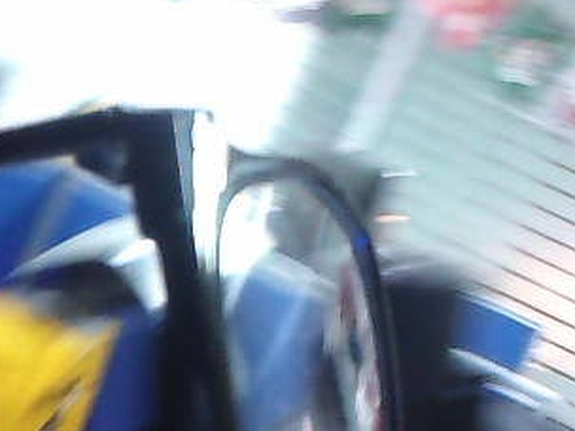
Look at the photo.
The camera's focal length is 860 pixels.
Q1. How far is the surface at column 70, row 403 from me, looking through this camera?
a) 1.59 m b) 0.94 m
A1. b) 0.94 m

Q2. From the surface at column 70, row 403, how far is the surface at column 411, row 67?
a) 0.35 m b) 1.53 m c) 3.18 m d) 0.74 m
A2. b) 1.53 m

Q3. From the camera, how far is the surface at column 271, row 110?
a) 1.61 m b) 2.33 m
A3. b) 2.33 m

